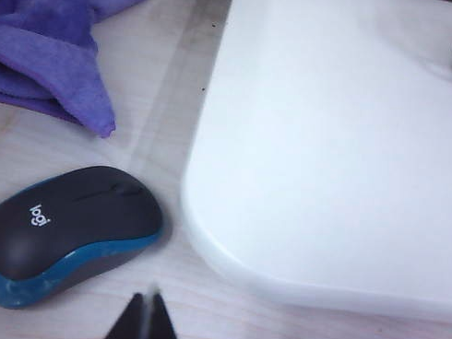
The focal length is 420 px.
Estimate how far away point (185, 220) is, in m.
0.191
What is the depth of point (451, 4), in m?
0.395
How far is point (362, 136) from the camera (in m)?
0.241
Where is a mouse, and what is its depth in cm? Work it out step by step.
Pixel: (67, 234)
Edges: (40, 182), (85, 279)
Apparent span = √((85 − 40)² + (279 − 182)²) = 107 px
Physical span ≈ 5.5 cm
Distance = focal length × physical span / apparent span = 420 × 5.5 / 107 = 21.6 cm
